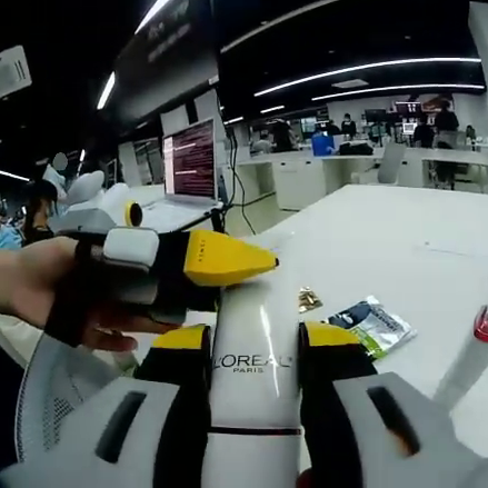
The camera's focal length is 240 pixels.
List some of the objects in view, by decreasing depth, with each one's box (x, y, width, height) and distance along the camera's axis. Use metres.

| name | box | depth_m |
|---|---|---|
| white office chair | [378, 142, 29, 43] | 1.885 |
| laptop | [141, 119, 79, 113] | 0.706 |
| small gold packet | [299, 287, 23, 26] | 0.408 |
| silver green snack packet | [326, 296, 91, 63] | 0.287 |

